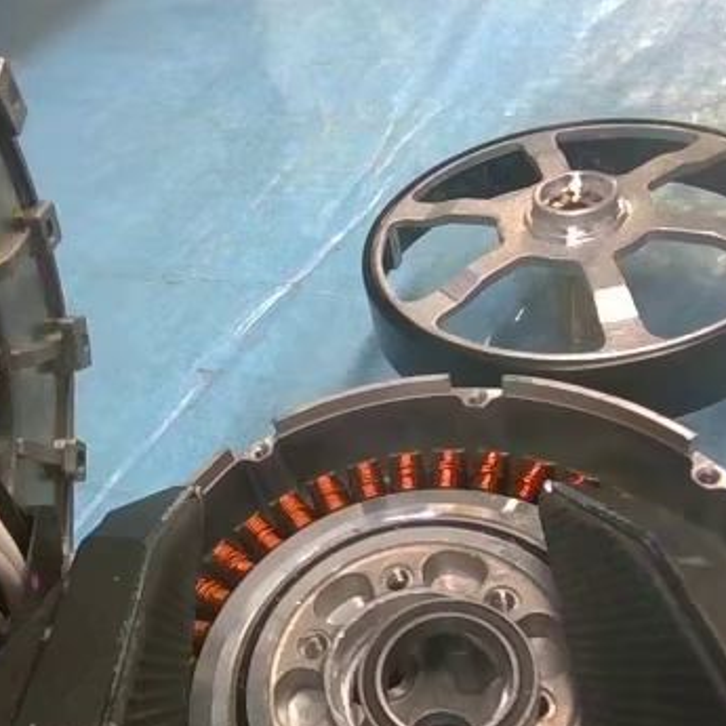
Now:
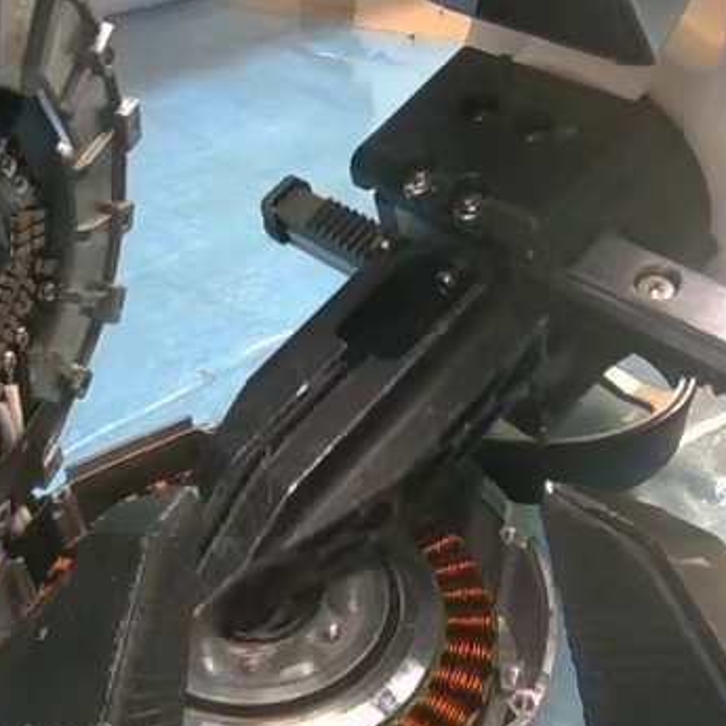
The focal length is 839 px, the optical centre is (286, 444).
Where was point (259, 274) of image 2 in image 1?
[219, 232]
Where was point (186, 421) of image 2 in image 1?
[225, 453]
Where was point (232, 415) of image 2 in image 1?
[290, 444]
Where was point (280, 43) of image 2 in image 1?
out of view
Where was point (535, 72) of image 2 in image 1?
out of view
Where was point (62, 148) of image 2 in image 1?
out of view
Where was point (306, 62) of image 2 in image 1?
out of view
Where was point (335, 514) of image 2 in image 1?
moved
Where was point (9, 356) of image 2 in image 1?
out of view
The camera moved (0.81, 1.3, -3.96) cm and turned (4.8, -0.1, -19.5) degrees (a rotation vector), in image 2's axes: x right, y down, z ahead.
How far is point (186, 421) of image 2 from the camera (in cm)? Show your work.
Same point in image 1: (225, 453)
Lens distortion: small
With the camera's turn undone = (225, 453) rotated by (-4.8, 0.1, 19.5) degrees = (215, 501)
Parallax in y = 501 - 421 = 80 px
Pixels from centre = 501 - 444 = 57 px
Depth = (focal length · move down - pixels from centre · move ahead) / parallax = (839 · 1.3 - 57 · (-3.96)) / 80 = (1090.7 - (-225.72)) / 80 = 1316.42 / 80 = 16.5 cm
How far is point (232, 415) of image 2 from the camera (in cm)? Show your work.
Same point in image 1: (290, 444)
Lens distortion: small
With the camera's turn undone = (290, 444) rotated by (-4.8, 0.1, 19.5) degrees = (279, 515)
Parallax in y = 515 - 415 = 100 px
Pixels from centre = 515 - 444 = 71 px
Depth = (focal length · move down - pixels from centre · move ahead) / parallax = (839 · 1.3 - 71 · (-3.96)) / 100 = (1090.7 - (-281.16)) / 100 = 1371.86 / 100 = 13.7 cm
